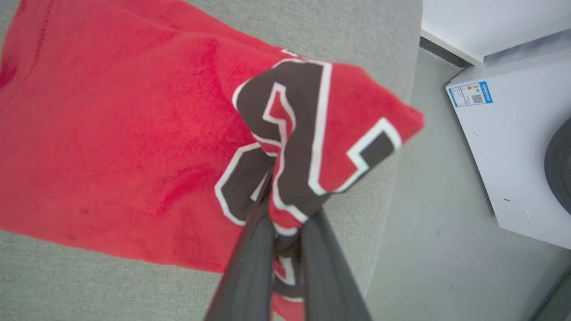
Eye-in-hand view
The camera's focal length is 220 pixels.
Input: Please report the distance between the lens and the garment located at x=112, y=134. (in centimeters)
Output: Roughly 14.7cm from the viewpoint.
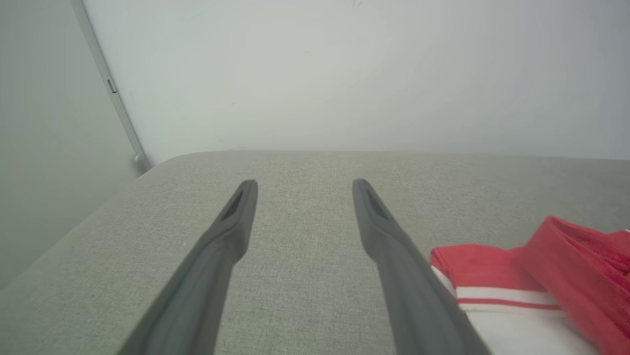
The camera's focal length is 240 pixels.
Input: Please report the distance between the lens and pixel x=369, y=232. (in centimeters)
Output: Roughly 8.1cm from the viewpoint.
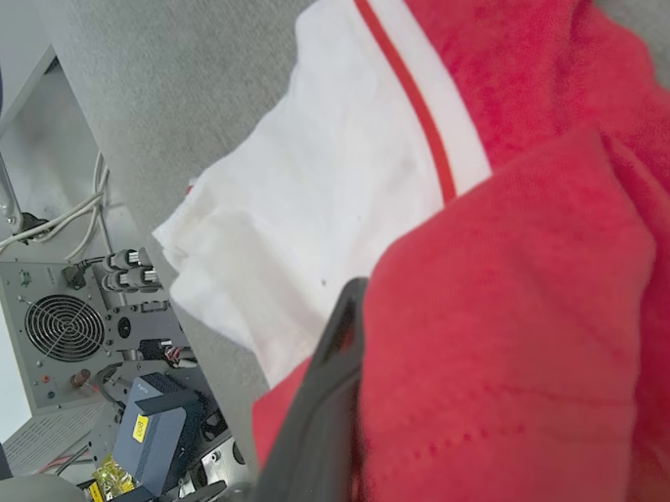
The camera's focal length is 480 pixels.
Input: Please report the distance between the lens and pixel x=68, y=141. (in centimeters)
Output: Roughly 109.5cm from the viewpoint.
